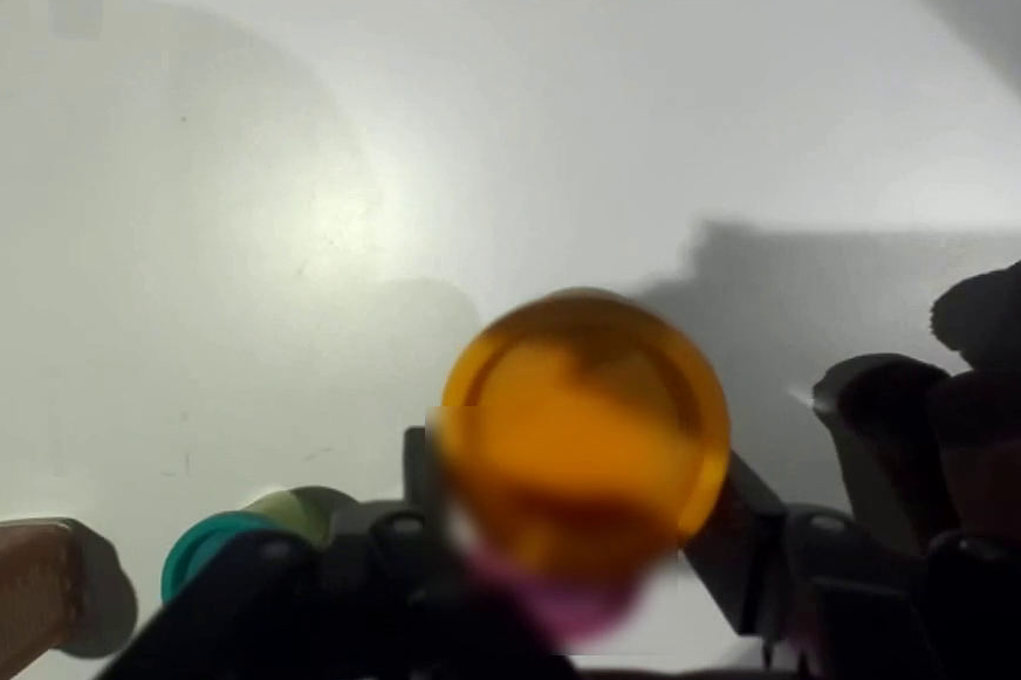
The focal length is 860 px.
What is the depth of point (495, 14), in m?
0.284
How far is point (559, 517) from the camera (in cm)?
15.4
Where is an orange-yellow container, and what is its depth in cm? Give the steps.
Pixel: (583, 427)
Edge pixels: (506, 316), (665, 555)
Size in the image = √((665 - 506)² + (555 - 316)²) = 287 px
True size ≈ 5.2 cm
Distance from the camera = focal length · true size / size in the image = 860 · 5.2 / 287 = 15.6 cm
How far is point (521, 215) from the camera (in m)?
0.291
